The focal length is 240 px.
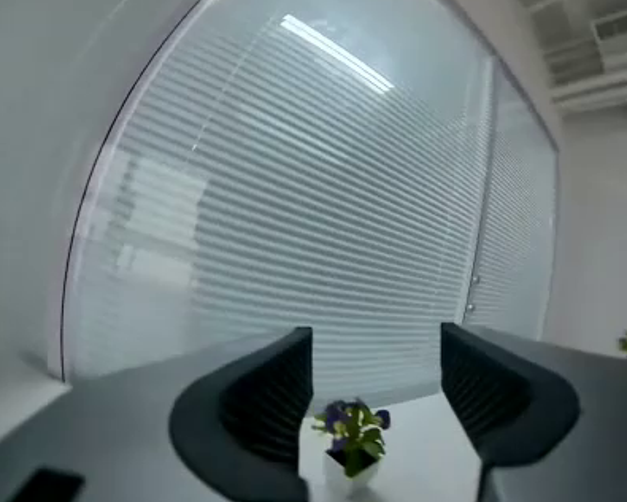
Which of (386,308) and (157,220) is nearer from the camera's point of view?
(157,220)

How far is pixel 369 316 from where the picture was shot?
0.595 meters

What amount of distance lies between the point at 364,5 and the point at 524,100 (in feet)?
3.647

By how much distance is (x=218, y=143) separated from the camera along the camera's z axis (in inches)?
17.14

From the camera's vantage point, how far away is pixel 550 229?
3.360 ft

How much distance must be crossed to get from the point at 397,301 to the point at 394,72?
26.05 inches

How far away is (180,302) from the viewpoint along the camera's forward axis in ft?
1.460

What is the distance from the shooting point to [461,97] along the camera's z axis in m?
0.650

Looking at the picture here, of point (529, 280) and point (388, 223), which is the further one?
point (529, 280)

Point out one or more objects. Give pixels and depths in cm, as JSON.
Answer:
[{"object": "small potted plant", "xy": [356, 431], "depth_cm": 31.0}]

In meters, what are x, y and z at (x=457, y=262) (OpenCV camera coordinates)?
(0.477, 0.052, 0.707)

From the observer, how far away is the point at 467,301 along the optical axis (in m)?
0.740

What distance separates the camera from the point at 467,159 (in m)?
0.688

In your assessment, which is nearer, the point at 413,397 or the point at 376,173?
the point at 376,173

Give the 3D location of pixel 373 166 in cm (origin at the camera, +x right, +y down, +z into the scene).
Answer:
(14.6, -21.3, 56.0)

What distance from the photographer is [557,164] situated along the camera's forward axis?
41.52 inches

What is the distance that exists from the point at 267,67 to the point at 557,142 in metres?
1.948

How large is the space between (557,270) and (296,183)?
1827 millimetres
